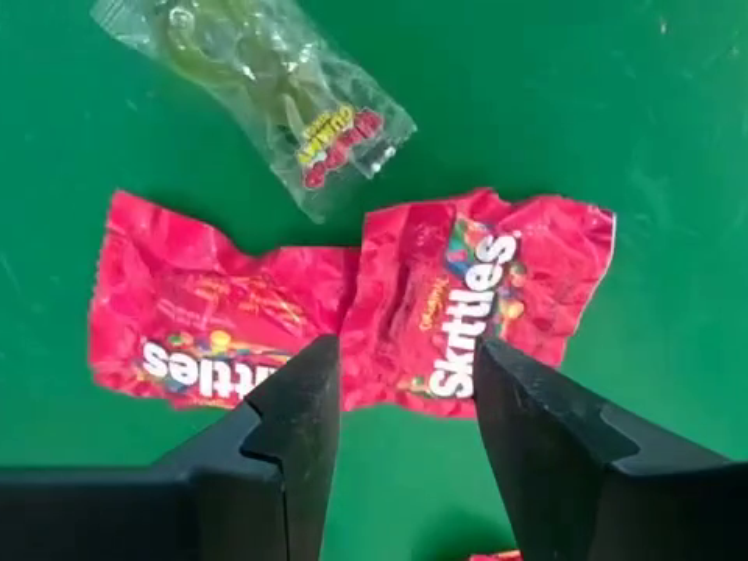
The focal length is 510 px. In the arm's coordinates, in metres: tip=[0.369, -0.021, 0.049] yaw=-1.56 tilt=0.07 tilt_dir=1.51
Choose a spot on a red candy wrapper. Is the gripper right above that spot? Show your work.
Red candy wrapper: at (483, 265)
Where the gripper would land: (416, 295)
Gap right in the picture ~ 0.019 m
Gap up in the picture ~ 0.010 m
Picture right, in the arm's axes = (cos(yaw), sin(yaw)) = (cos(-1.56), sin(-1.56)) = (0.011, -1.000)
Picture up, in the arm's axes = (-sin(yaw), cos(yaw)) = (1.000, 0.011)
Move = gap right * picture right + gap up * picture up = 0.019 * (0.011, -1.000) + 0.010 * (1.000, 0.011) = (0.010, -0.019) m
New position = tip + move = (0.369, -0.021) + (0.010, -0.019) = (0.379, -0.040) m
Distance to move = sqrt(0.010**2 + (-0.019)**2) = 0.021 m
Lined up (within 0.02 m)? 0.021 >= 0.02, so no
